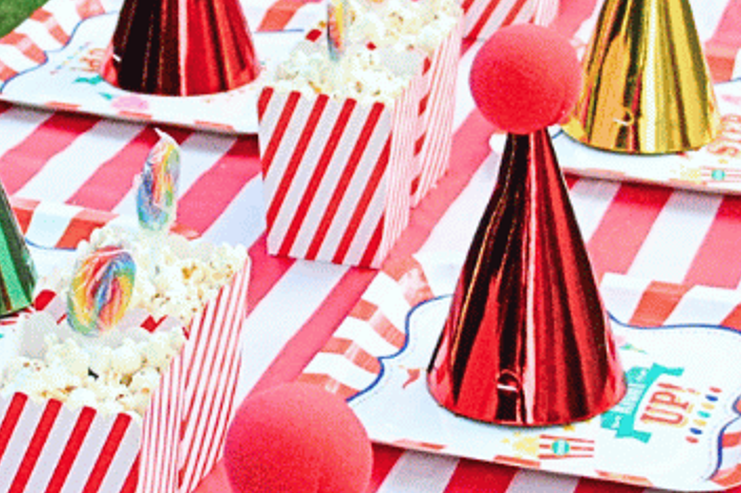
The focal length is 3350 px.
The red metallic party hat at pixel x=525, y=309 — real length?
17 cm
